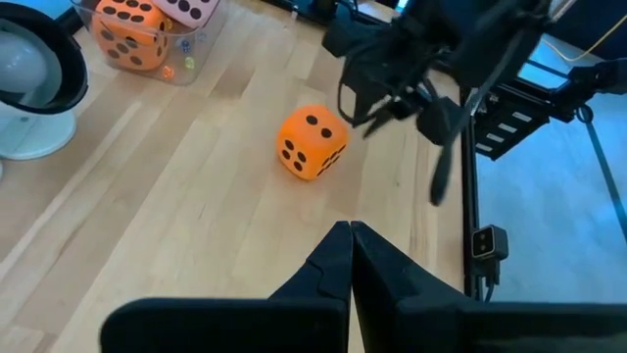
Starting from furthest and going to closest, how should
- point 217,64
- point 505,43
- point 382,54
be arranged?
point 217,64
point 382,54
point 505,43

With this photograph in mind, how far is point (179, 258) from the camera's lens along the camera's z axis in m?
0.379

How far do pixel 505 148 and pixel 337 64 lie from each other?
1.982 feet

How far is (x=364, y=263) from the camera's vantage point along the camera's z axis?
81mm

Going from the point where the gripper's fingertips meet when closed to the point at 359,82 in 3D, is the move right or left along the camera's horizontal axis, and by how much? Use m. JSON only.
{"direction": "right", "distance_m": 0.036}

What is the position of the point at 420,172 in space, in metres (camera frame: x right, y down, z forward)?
(0.184, -0.014, 0.558)

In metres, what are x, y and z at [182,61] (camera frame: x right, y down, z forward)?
(-0.205, -0.182, 0.485)

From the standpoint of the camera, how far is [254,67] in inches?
22.54

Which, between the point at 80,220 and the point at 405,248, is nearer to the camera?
the point at 80,220

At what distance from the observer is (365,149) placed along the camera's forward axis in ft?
1.800

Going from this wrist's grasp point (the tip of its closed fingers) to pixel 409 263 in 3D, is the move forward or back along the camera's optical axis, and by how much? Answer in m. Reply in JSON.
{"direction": "back", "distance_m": 0.035}

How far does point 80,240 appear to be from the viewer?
1.177 ft

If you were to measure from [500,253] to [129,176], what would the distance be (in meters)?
0.535

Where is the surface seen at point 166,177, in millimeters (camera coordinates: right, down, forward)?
(-201, -3, 423)

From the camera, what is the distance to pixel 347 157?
0.529 m

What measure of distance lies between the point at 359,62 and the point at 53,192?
15.26 inches

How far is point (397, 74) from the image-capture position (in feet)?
1.052

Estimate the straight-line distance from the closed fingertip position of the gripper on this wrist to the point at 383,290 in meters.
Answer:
0.044

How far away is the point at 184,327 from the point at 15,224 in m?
0.447

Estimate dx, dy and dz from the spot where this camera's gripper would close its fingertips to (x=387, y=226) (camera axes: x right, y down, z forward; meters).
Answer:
(0.098, 0.053, 0.375)

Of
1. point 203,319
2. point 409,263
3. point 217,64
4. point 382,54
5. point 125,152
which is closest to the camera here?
point 203,319

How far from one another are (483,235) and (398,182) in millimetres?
156

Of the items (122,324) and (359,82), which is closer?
(122,324)

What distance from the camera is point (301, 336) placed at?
0.037 m

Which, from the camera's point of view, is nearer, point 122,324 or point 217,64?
point 122,324

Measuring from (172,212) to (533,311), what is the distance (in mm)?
424

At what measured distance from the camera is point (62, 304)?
0.326 metres
